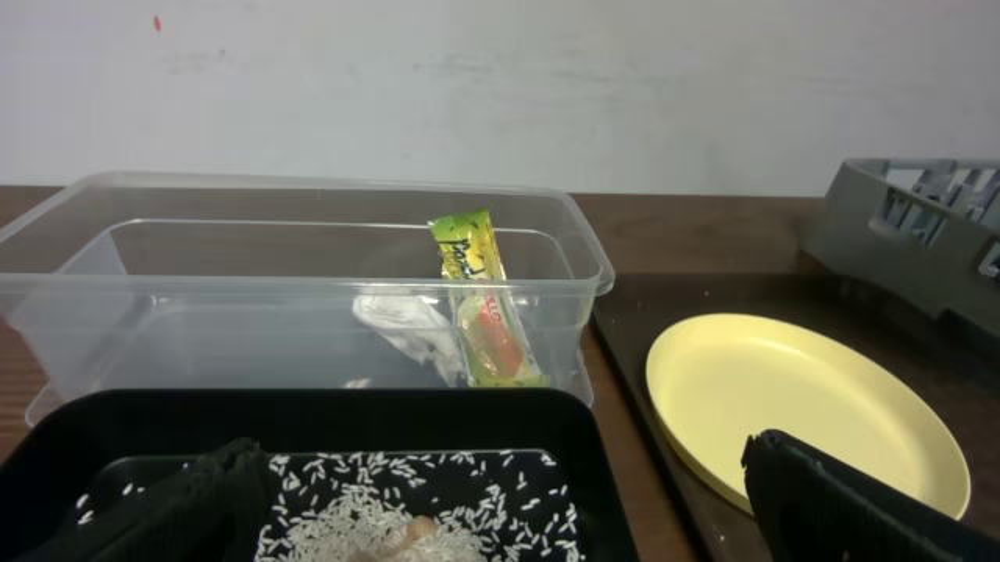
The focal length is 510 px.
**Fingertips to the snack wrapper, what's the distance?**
18.7 centimetres

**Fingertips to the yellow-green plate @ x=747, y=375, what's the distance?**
32.4 centimetres

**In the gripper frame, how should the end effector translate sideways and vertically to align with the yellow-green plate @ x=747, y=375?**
17.6 centimetres to the right / 14.9 centimetres down

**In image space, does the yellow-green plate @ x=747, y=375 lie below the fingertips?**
no

